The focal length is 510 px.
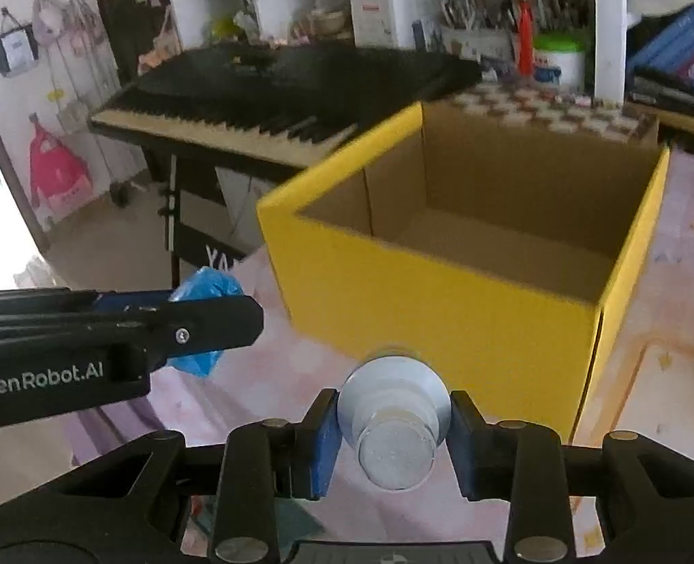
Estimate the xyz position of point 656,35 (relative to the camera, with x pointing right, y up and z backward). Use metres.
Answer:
(0.439, 0.361, -0.572)

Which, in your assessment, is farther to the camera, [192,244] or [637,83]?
[192,244]

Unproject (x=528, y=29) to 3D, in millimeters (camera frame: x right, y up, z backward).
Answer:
(255, 367, -639)

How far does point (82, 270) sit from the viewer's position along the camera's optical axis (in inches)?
80.92

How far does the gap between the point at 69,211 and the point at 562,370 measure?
8.476ft

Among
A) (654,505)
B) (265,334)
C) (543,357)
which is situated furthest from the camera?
(265,334)

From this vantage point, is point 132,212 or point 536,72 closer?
point 536,72

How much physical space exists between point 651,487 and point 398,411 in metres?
0.060

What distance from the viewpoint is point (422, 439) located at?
4.24 inches

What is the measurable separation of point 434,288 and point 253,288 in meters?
0.240

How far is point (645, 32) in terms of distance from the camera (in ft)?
1.941

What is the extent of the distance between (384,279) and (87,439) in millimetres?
923

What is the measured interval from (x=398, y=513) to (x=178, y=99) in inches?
38.19

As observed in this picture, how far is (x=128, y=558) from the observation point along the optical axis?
0.053 m

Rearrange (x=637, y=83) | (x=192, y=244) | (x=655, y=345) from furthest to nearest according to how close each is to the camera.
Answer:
(x=192, y=244) > (x=637, y=83) > (x=655, y=345)

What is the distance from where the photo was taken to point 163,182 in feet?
8.229

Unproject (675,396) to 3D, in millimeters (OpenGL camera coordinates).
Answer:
(227, -80, -294)

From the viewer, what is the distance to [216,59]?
1090 millimetres

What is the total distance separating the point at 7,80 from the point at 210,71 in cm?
159.5

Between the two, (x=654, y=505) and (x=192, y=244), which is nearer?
(x=654, y=505)

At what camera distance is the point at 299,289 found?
375 millimetres

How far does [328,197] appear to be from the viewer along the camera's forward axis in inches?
15.67

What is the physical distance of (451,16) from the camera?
33.18 inches
